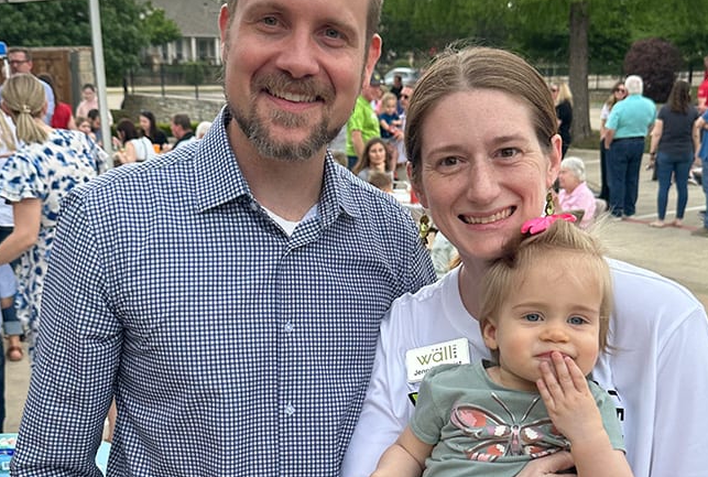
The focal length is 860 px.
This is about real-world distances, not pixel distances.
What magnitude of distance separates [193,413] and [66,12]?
40.3 m

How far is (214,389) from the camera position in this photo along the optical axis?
1.62m

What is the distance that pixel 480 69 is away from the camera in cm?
170

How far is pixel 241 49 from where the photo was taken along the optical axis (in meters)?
1.69

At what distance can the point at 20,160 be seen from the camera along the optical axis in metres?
4.79

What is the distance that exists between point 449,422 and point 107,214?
0.76 meters

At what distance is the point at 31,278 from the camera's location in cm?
519

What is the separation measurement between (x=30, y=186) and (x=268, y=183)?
3.47m

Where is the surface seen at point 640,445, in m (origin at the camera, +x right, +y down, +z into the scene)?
(0.50, 0.36, 1.49)

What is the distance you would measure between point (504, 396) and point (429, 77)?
2.16 feet

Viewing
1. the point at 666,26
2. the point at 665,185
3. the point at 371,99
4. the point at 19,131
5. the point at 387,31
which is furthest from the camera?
the point at 387,31

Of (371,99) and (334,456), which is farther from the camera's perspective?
(371,99)

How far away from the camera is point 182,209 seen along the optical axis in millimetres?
1684

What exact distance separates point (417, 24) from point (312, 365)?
22.5m

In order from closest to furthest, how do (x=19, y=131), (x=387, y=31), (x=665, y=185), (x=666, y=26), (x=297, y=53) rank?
1. (x=297, y=53)
2. (x=19, y=131)
3. (x=665, y=185)
4. (x=666, y=26)
5. (x=387, y=31)

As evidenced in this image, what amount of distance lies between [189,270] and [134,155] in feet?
31.1

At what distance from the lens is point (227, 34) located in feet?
5.86

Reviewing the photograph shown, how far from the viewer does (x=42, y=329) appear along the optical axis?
1.63 meters

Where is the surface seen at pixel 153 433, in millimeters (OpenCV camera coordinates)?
(-389, 379, 1662)

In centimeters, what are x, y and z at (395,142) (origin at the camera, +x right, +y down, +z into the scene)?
(65, -148, 1333)

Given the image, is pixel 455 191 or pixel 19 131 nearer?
pixel 455 191

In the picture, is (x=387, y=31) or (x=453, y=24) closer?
(x=453, y=24)

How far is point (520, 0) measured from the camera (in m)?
19.7
